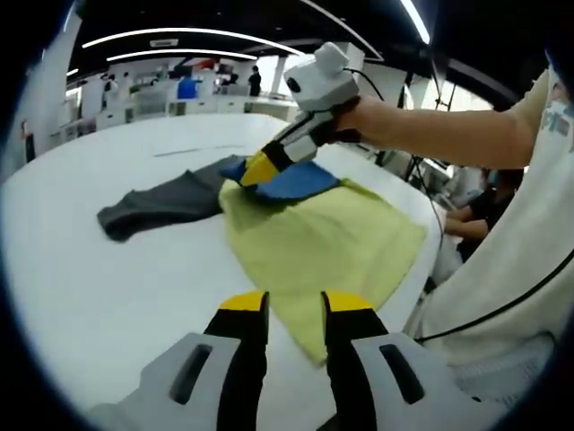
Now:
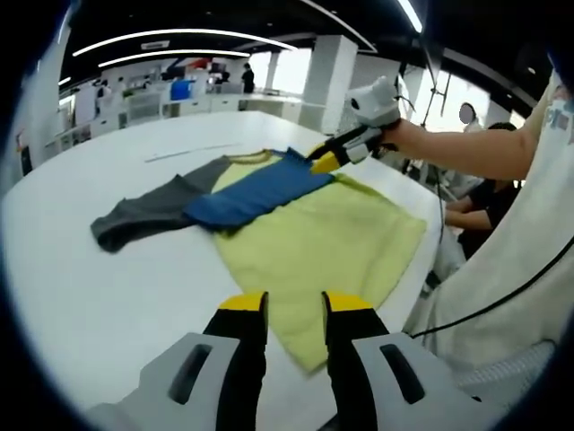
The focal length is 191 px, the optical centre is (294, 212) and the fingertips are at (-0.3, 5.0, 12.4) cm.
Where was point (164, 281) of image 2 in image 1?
[173, 272]
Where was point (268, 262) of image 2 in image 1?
[275, 260]
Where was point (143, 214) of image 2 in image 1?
[151, 206]
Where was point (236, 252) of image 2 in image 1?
[245, 247]
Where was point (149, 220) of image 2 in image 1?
[158, 212]
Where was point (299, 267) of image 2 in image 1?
[305, 264]
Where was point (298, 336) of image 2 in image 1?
[305, 328]
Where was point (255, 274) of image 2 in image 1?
[262, 270]
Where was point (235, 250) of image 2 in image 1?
[244, 245]
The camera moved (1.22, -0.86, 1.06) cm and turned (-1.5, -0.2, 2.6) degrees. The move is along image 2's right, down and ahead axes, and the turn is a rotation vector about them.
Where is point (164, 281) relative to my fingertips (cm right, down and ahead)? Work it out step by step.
Same point in image 1: (173, 272)
Lens distortion: too large to triangulate
Depth by eye ≈ 16.4 cm
Right of the camera ≈ -14.3 cm
Down from the camera ≈ 7.6 cm
From the fingertips = (right, down, depth) − fingertips = (-14.3, 7.6, 16.4) − (-0.3, 5.0, 12.4) = (-14.0, 2.6, 4.0) cm
Between the fingers? no
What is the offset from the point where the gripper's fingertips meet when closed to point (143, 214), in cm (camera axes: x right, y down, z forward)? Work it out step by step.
Same point in image 1: (151, 206)
Lens distortion: too large to triangulate
Depth by eye ≈ 21.9 cm
Right of the camera ≈ -22.7 cm
Down from the camera ≈ 0.2 cm
From the fingertips = (right, down, depth) − fingertips = (-22.7, 0.2, 21.9) − (-0.3, 5.0, 12.4) = (-22.4, -4.8, 9.5) cm
Between the fingers? no
